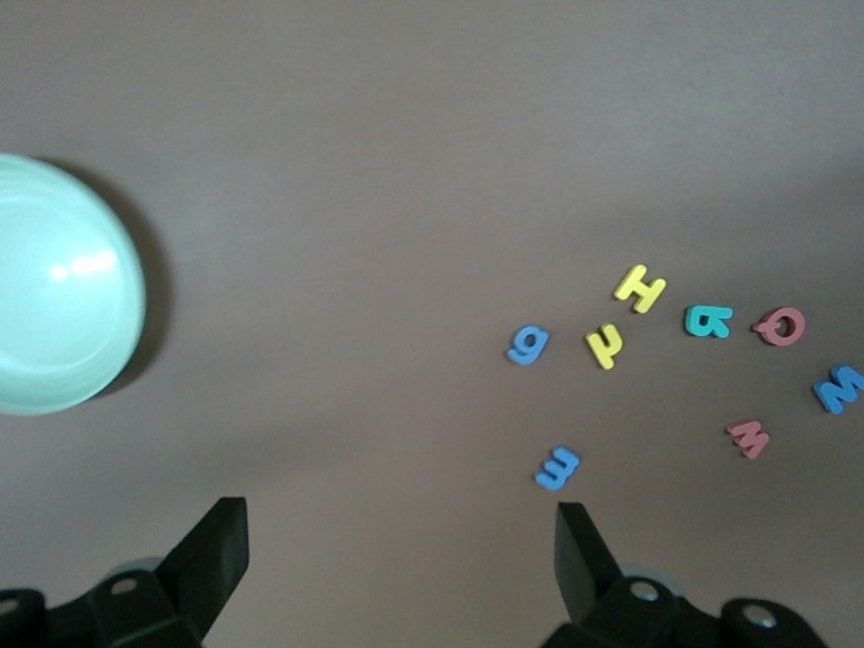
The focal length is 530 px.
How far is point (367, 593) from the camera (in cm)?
47.8
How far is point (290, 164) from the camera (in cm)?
40.3
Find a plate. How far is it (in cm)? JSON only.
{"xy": [70, 266], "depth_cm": 41.1}
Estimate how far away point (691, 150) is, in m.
0.406
